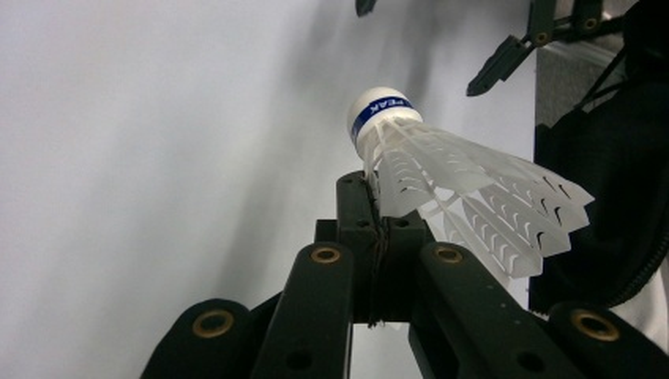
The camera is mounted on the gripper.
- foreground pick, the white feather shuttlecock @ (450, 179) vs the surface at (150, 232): white feather shuttlecock @ (450, 179)
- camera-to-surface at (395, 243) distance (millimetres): 82
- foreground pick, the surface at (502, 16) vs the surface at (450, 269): surface at (450, 269)
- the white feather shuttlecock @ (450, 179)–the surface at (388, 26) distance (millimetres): 256
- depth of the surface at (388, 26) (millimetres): 302
